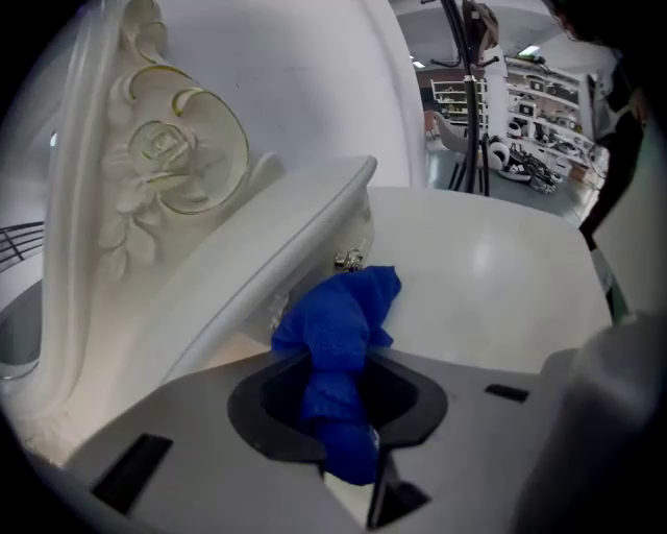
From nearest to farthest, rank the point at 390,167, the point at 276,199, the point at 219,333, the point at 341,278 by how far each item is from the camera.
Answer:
the point at 219,333, the point at 341,278, the point at 276,199, the point at 390,167

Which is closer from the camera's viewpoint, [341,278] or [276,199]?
[341,278]

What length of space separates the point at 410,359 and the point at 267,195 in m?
0.19

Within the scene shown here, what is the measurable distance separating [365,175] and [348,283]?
3.35 inches

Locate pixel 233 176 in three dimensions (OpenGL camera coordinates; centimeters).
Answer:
(-10.9, 9.9, -14.3)

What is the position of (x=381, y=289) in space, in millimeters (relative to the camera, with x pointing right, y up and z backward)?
(38, -18, -118)

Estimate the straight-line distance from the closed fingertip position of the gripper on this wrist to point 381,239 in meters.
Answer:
0.13

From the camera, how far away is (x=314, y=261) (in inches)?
4.18

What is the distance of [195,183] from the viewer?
0.377 ft

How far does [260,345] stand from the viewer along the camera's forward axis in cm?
9.9

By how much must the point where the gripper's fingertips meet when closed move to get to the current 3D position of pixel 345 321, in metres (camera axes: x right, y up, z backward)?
(-0.001, 0.022, 0.023)

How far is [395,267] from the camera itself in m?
0.16

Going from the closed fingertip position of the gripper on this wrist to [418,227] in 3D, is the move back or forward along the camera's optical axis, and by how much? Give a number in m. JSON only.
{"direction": "forward", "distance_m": 0.071}

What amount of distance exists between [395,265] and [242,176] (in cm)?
19.7

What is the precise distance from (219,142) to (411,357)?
0.808 feet

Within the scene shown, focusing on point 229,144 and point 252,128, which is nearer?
point 229,144

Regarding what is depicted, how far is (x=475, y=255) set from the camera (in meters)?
0.13

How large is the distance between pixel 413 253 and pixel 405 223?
0.06 metres

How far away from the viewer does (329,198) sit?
0.316 ft

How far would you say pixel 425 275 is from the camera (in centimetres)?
14.0

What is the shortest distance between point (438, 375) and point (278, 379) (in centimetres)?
7.1

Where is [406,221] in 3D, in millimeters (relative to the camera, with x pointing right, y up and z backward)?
(98, 60, -194)

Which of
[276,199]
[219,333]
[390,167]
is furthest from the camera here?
[390,167]

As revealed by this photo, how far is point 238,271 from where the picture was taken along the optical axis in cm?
8.0

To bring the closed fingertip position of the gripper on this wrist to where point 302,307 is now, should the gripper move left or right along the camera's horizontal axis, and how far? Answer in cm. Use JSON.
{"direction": "left", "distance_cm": 2.7}

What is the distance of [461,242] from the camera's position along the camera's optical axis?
14.7cm
